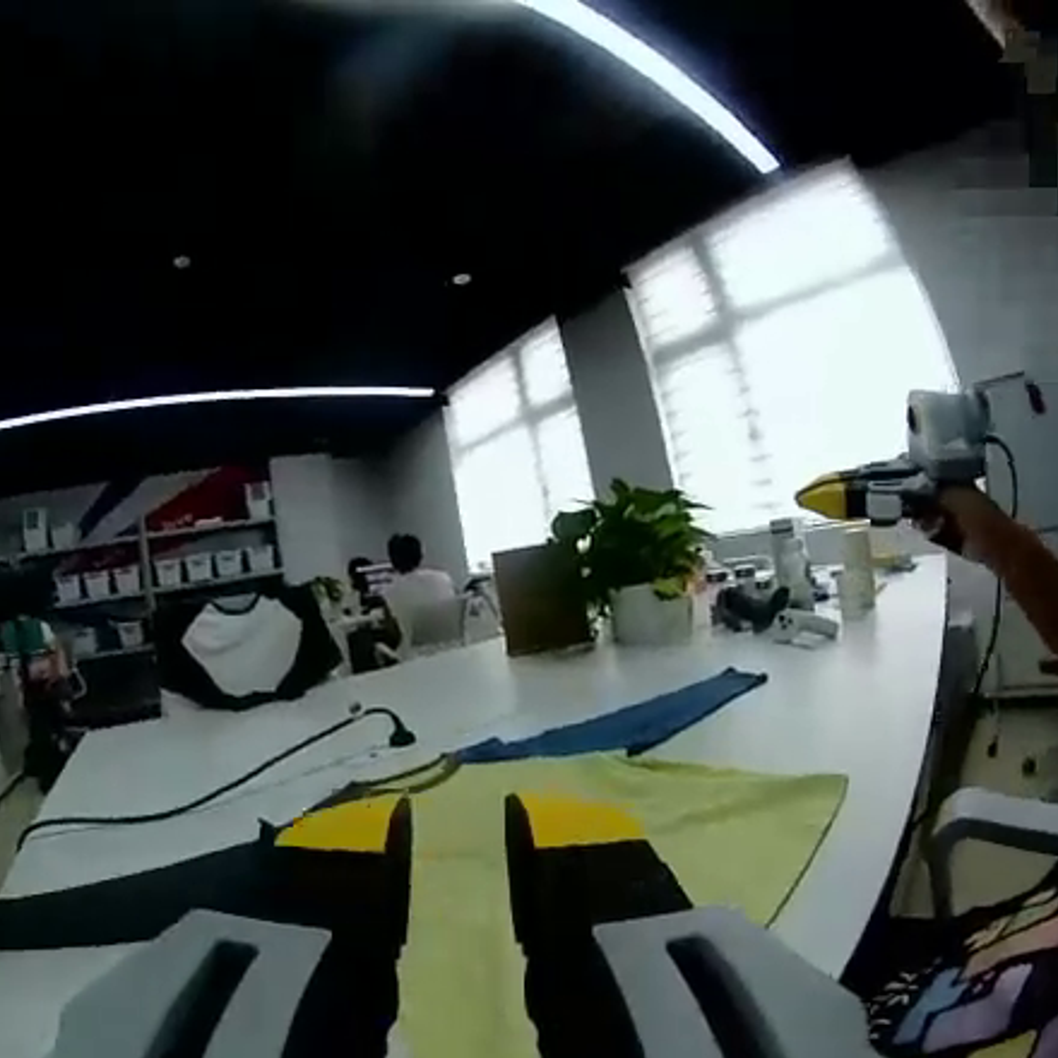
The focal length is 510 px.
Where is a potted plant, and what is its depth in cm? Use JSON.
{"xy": [636, 542], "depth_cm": 105.7}
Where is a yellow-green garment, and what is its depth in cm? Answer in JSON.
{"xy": [739, 835], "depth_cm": 29.6}
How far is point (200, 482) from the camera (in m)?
4.956
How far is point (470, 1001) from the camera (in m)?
0.197
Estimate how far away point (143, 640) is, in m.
4.322
